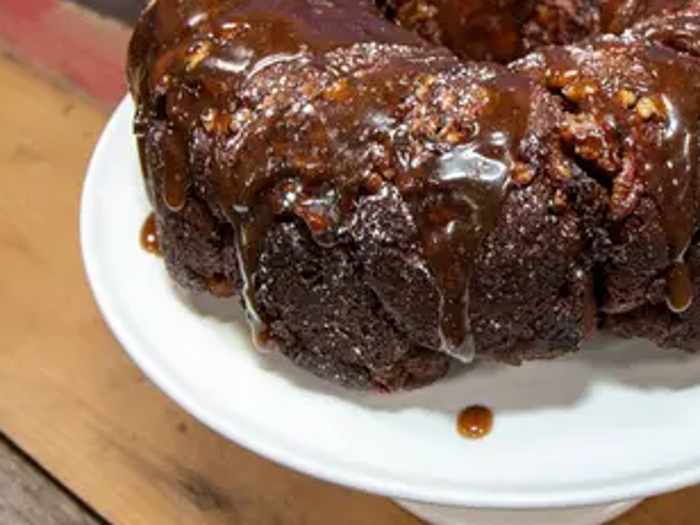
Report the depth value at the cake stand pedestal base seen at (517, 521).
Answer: 21.7 in.
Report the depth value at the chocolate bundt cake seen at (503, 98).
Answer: 18.6 in.
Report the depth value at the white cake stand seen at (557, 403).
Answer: 19.7 in.
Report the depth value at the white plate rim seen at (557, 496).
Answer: 18.2 in.
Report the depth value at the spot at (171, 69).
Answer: 19.8 in.
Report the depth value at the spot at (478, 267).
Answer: 18.3 in.
